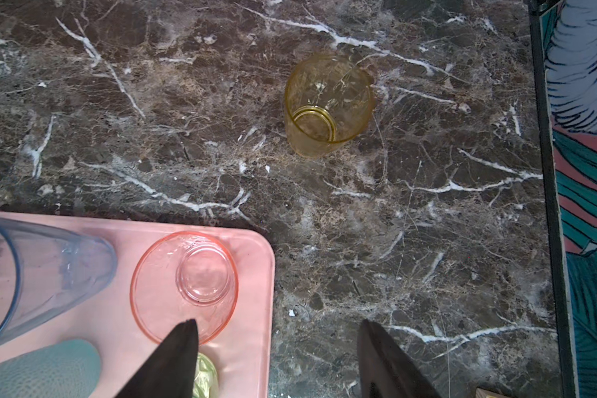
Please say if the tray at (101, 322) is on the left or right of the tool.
Pretty sure it's left.

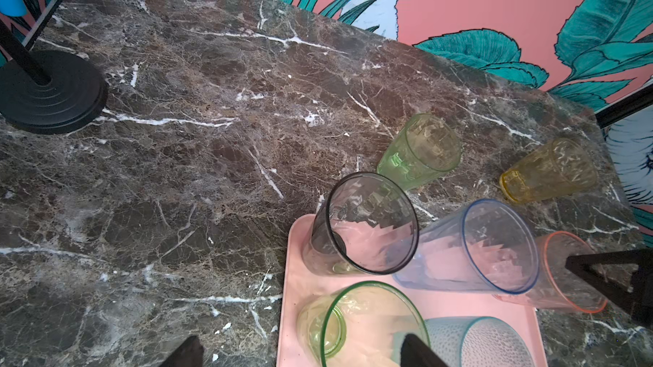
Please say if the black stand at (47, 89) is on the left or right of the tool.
Pretty sure it's left.

